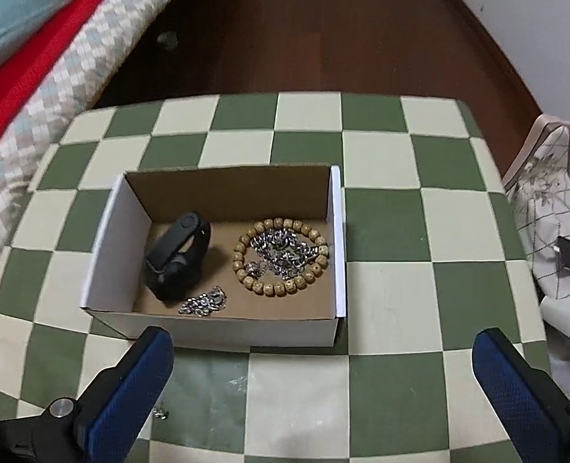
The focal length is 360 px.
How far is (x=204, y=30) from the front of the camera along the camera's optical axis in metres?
1.357

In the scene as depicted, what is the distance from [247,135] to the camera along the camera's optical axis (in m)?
0.374

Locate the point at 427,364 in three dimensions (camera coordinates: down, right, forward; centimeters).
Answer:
(10.0, 10.4, 24.0)

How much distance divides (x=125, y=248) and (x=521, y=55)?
132.6 cm

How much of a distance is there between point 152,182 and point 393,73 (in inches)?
42.90

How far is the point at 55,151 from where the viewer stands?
1.295 feet

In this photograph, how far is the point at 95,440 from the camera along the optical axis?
0.198 feet

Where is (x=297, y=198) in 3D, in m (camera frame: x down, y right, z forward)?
(-0.026, 0.010, 0.289)

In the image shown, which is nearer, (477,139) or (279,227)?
(279,227)

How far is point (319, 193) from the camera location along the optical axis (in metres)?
0.282

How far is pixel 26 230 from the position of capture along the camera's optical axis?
13.09 inches

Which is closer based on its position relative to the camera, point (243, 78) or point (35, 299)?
point (35, 299)

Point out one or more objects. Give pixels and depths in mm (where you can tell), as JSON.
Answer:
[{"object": "black fitness band", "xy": [178, 259]}, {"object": "white-walled cardboard box", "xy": [219, 330], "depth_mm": 220}, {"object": "wooden bead bracelet", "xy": [280, 256]}, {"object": "small silver chain", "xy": [204, 303]}, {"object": "green-and-white checked table", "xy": [383, 286], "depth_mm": 277}]

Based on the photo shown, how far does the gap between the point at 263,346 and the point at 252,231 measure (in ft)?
0.315

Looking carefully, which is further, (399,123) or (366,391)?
(399,123)

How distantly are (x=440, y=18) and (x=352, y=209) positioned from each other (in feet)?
5.217

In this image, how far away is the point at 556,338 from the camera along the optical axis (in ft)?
1.727

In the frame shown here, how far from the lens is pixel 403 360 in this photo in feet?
0.801
